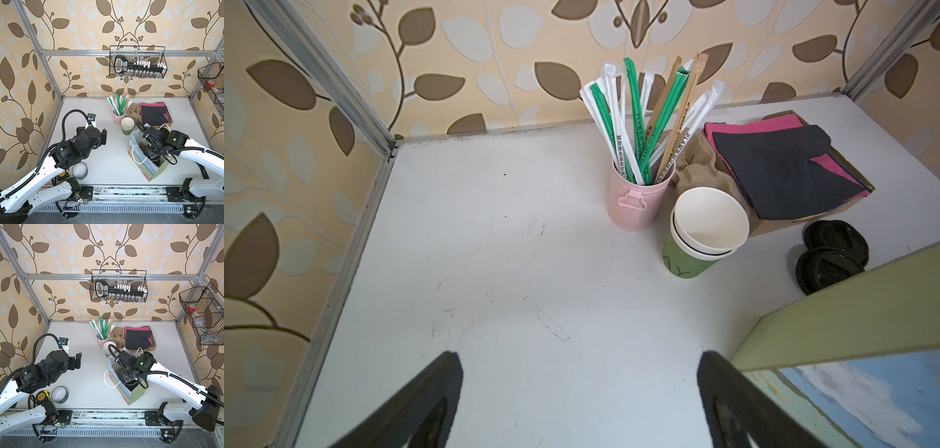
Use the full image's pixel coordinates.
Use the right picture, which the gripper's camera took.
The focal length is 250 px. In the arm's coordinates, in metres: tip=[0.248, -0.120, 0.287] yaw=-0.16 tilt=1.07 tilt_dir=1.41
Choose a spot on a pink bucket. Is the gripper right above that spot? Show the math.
Pink bucket: at (639, 205)
Spot straight below the gripper: (576, 397)
Gap right in the picture ≈ 0.095 m
Gap up in the picture ≈ 0.231 m
Picture right, in the arm's axes = (cos(yaw), sin(yaw)) = (cos(-0.16), sin(-0.16)) = (0.987, -0.159)
Picture up, in the arm's axes = (-sin(yaw), cos(yaw)) = (0.159, 0.987)
Move = gap right · picture right + gap up · picture up = 0.095 · (0.987, -0.159) + 0.231 · (0.159, 0.987) = (0.130, 0.213) m
Goal = tip + move = (0.248, -0.120) + (0.130, 0.213) = (0.378, 0.093) m
Length of the move = √(0.130² + 0.213²) = 0.250 m
Lined up (within 0.02 m)? 0.250 ≥ 0.02, so no
